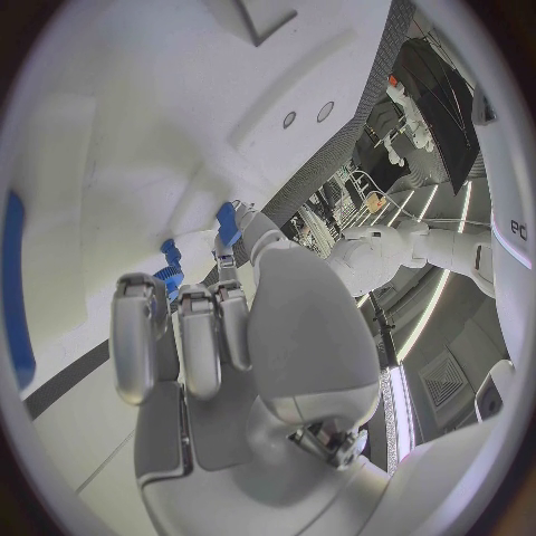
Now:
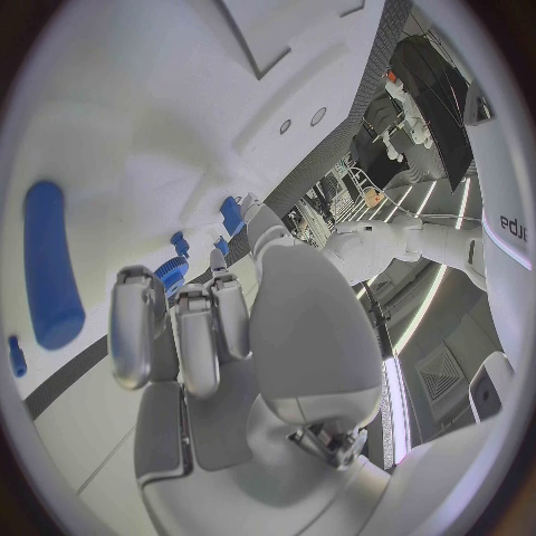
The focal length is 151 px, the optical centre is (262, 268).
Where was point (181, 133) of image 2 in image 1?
[163, 120]
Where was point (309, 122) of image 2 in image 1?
[316, 117]
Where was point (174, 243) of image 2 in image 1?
[165, 252]
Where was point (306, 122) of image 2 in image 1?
[312, 117]
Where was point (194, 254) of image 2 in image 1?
[189, 263]
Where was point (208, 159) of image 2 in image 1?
[199, 154]
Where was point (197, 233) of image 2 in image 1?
[190, 241]
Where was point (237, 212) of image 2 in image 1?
[234, 220]
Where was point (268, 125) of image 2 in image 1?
[270, 117]
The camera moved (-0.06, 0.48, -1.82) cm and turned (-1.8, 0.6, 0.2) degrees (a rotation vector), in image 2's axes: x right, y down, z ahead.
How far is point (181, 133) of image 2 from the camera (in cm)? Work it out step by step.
Same point in image 1: (163, 120)
Lens distortion: too large to triangulate
Estimated depth ≈ 6.1 cm
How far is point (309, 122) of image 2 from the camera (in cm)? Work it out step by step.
Same point in image 1: (316, 117)
Lens distortion: too large to triangulate
Estimated depth ≈ 12.9 cm
